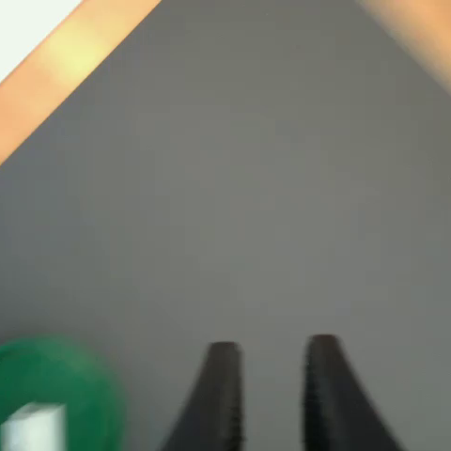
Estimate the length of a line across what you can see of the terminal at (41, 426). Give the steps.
Physical size ≈ 3.1 cm
Edges: (0, 426), (66, 426)
Size in pixels = 66 - 0 = 66 px
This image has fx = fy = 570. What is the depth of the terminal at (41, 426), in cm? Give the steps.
Depth = focal length · physical size / size in pixels = 570 · 3.1 / 66 = 26.8 cm
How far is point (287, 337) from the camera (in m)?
0.306
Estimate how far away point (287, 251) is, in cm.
31.0
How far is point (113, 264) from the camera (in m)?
0.298
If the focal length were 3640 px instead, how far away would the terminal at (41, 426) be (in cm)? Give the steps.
Depth = focal length · physical size / size in pixels = 3640 · 3.1 / 66 = 171.0 cm
